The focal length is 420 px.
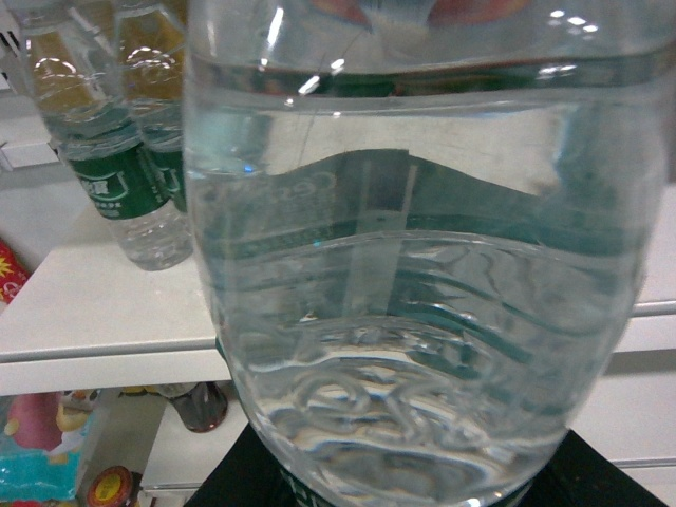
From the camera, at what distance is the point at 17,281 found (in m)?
0.71

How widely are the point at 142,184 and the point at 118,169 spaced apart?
2.0 cm

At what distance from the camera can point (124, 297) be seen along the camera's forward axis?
364 mm

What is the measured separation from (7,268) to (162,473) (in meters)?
0.45

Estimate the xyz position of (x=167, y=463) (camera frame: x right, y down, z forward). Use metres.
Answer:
(-0.238, 0.265, 0.556)

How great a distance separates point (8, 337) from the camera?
34.5 cm

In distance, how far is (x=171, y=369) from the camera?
0.32 metres

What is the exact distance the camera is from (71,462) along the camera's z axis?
0.48 meters

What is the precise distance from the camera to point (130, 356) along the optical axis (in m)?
0.32

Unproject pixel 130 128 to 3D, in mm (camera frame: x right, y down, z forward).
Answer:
(-158, -99, 306)

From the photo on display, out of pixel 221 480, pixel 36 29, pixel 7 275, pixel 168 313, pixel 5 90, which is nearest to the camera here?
pixel 221 480

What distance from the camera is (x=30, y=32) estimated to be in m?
0.27

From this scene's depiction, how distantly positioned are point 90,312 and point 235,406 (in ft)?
1.02

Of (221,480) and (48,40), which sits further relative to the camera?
(48,40)

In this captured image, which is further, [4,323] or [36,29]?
[4,323]

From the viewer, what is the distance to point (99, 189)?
0.32m

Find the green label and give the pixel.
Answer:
(424, 275)

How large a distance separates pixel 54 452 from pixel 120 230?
324 mm
